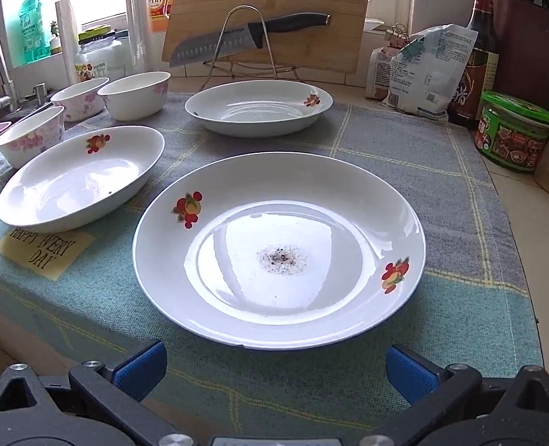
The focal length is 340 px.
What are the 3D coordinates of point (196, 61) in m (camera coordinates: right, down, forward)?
(-0.136, -0.289, 0.544)

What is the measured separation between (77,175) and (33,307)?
0.168 metres

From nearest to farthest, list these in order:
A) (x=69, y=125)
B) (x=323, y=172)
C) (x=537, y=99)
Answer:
(x=323, y=172) < (x=537, y=99) < (x=69, y=125)

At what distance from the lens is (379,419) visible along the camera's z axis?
0.476 feet

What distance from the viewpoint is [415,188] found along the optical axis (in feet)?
0.983

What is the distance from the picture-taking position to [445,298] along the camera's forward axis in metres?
0.198

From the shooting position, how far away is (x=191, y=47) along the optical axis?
0.538 meters

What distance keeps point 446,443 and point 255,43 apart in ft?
1.837

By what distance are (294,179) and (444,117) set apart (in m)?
0.311

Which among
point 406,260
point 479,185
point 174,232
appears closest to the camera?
point 406,260

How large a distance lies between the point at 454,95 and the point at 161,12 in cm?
58.2

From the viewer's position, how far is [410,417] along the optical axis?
0.058 m

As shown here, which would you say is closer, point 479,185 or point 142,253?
point 142,253

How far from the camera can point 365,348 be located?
0.566ft

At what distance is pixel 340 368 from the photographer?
0.164 metres

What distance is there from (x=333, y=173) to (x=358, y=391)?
0.167 meters

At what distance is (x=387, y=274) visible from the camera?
0.195 meters

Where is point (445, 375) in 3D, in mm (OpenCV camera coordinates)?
(50, 43, 82)

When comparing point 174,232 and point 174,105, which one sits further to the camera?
point 174,105

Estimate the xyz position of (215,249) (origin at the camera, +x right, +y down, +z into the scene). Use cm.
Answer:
(-4.0, 1.8, 22.8)

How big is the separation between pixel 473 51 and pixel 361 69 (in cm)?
22.1

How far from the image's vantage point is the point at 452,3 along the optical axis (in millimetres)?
426

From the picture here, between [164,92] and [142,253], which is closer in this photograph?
[142,253]
